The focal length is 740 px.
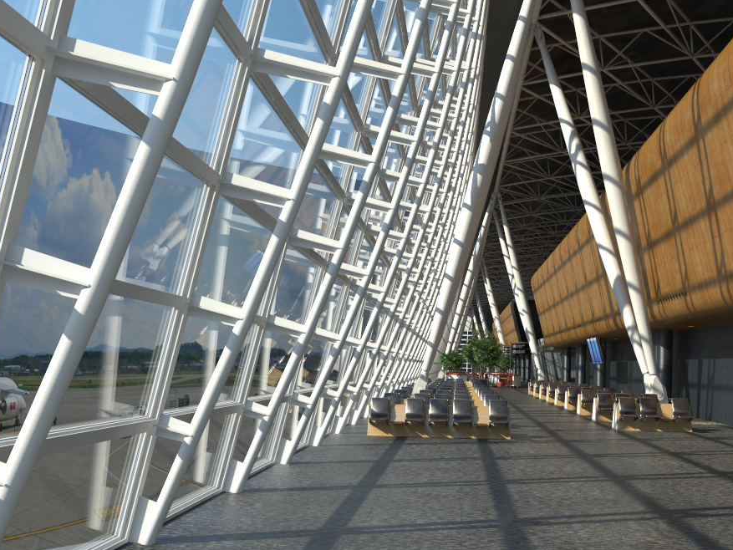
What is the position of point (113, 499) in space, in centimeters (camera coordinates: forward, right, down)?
(610, -217, 191)

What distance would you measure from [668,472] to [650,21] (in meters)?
29.4

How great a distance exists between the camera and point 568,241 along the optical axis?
116ft

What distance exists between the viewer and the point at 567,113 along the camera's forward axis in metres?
27.7

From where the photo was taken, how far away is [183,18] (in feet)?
18.1

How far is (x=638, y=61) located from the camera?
4007cm

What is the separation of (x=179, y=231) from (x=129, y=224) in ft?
7.99

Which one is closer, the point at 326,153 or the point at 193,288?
the point at 193,288

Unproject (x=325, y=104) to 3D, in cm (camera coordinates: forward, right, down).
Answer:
(660, -35, -146)

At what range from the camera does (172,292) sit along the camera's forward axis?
6.39 meters

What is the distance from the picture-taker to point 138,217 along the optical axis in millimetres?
3870

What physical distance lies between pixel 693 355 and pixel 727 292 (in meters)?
8.74

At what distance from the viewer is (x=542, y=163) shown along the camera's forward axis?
5825cm

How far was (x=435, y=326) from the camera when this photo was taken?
2418 cm

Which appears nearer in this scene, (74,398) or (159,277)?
(74,398)

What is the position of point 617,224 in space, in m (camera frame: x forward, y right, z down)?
(23.17, 7.75, -1.53)

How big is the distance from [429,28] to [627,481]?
10786 millimetres

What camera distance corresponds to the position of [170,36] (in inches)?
212

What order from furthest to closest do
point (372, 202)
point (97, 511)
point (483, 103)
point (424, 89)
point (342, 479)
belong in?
point (483, 103), point (424, 89), point (372, 202), point (342, 479), point (97, 511)

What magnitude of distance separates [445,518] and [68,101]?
17.9 feet

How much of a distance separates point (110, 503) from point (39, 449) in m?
2.54

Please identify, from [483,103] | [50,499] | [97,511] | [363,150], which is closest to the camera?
[50,499]

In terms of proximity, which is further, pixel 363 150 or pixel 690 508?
pixel 363 150
